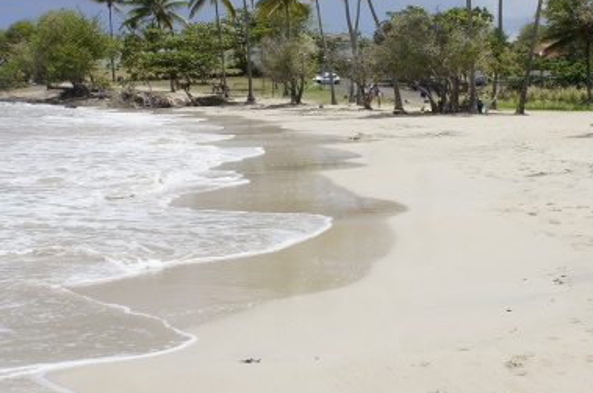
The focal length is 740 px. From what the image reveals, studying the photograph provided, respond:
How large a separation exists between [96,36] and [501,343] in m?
61.8

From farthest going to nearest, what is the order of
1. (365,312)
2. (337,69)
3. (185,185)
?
(337,69)
(185,185)
(365,312)

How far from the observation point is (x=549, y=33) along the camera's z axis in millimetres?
45128

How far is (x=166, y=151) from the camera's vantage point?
65.1 feet

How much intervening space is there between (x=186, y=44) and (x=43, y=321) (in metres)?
54.3

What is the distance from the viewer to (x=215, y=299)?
632 centimetres

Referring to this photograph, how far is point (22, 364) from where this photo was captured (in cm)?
490

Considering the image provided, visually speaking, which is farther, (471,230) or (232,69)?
(232,69)

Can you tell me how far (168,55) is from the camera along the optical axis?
2233 inches

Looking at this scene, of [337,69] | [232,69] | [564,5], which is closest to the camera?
[564,5]

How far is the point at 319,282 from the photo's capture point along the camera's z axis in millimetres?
6773

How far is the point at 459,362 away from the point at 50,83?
222ft

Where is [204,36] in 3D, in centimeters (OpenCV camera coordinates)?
(-751, -1306, 5986)

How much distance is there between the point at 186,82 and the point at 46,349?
2185 inches

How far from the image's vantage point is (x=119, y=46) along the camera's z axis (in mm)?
63795

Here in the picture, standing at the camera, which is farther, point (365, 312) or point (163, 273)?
point (163, 273)

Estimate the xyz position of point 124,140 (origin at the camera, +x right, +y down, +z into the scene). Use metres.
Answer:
(-5.41, -1.82, 23.60)

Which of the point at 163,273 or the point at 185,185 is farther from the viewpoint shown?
the point at 185,185

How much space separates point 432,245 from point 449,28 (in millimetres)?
25992

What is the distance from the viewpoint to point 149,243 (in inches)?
333

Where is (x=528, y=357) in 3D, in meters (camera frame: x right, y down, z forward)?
(1.38, 0.95, 4.48)

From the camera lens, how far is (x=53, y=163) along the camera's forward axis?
16.6 meters

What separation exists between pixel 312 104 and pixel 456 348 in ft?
148
